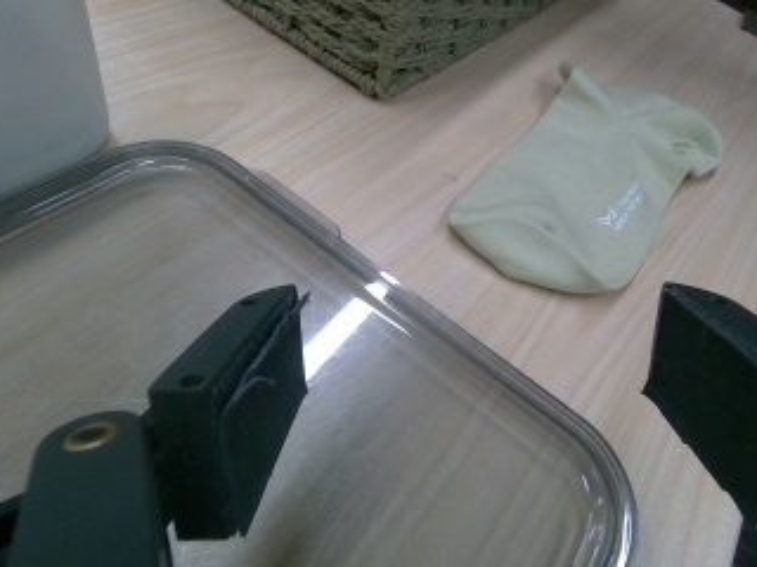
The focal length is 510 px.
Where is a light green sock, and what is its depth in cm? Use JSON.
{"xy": [559, 211], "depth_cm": 22.0}
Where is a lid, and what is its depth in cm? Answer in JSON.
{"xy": [443, 468], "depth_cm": 14.4}
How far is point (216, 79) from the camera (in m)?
0.219
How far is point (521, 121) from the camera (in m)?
0.258
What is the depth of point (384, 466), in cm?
14.0
